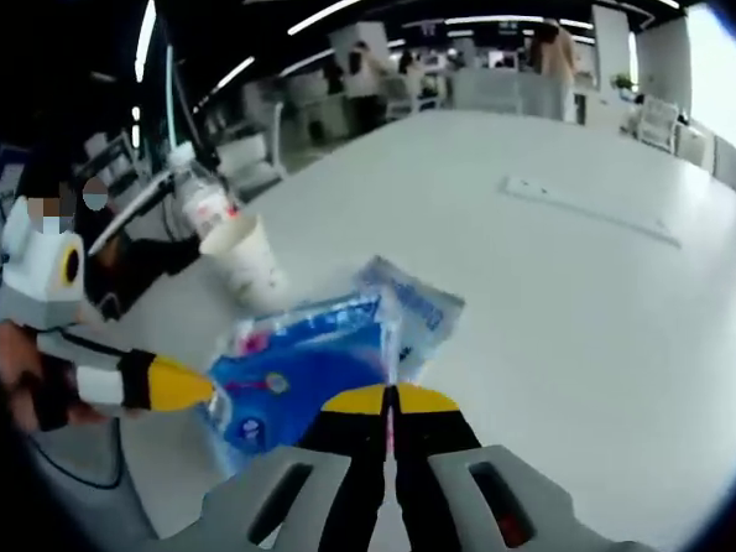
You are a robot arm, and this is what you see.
Input: Range to pixel (433, 121)?
a) 67 centimeters
b) 104 centimeters
Output: a)
Input: Range to pixel (560, 260)?
a) 20 centimeters
b) 43 centimeters
Output: a)
Input: Range to pixel (563, 448)?
a) 14 centimeters
b) 10 centimeters
c) 7 centimeters
d) 5 centimeters
Output: b)
Input: Range to pixel (217, 249)?
a) 24 centimeters
b) 41 centimeters
c) 8 centimeters
d) 14 centimeters
Output: a)
